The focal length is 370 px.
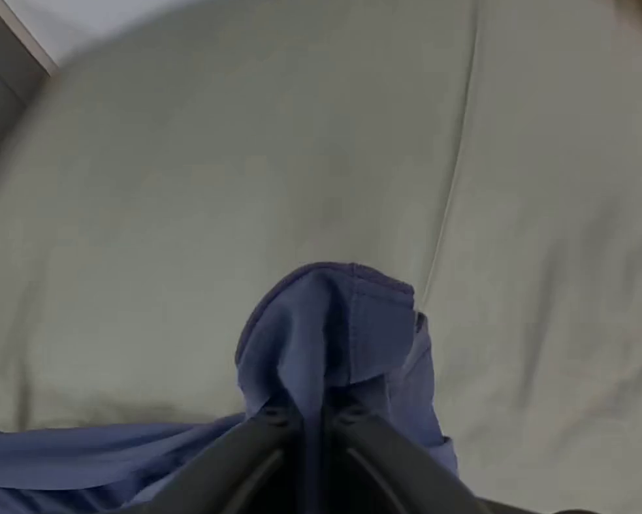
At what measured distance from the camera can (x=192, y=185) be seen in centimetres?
40.9

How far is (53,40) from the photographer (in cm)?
80.3

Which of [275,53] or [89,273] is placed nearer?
[89,273]

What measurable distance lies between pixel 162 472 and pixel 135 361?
0.371ft

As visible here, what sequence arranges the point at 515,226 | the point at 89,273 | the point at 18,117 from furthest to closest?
the point at 18,117 → the point at 89,273 → the point at 515,226

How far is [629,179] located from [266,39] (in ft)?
1.75

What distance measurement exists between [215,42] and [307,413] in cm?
65.5

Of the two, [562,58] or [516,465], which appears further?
[562,58]

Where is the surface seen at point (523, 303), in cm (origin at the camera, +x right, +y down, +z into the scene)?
(15.7, 3.7, 26.0)

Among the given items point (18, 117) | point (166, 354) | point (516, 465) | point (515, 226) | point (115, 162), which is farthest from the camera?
point (18, 117)

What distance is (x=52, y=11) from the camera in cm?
71.1

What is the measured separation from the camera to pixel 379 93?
15.55 inches

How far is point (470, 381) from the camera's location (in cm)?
24.8

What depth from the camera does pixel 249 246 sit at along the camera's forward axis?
13.74 inches

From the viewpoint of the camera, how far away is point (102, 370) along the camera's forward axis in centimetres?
33.2

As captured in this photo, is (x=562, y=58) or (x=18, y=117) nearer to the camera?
(x=562, y=58)

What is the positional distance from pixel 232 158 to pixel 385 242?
210 millimetres

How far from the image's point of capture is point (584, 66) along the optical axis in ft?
1.12

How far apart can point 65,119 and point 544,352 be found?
89.4 centimetres

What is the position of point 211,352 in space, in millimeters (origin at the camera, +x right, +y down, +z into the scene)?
(-96, 85, 312)

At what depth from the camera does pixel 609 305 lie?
0.779ft

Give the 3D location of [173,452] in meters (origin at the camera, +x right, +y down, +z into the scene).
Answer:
(-0.121, 0.165, 0.267)

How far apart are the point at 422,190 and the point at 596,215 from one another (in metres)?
0.16
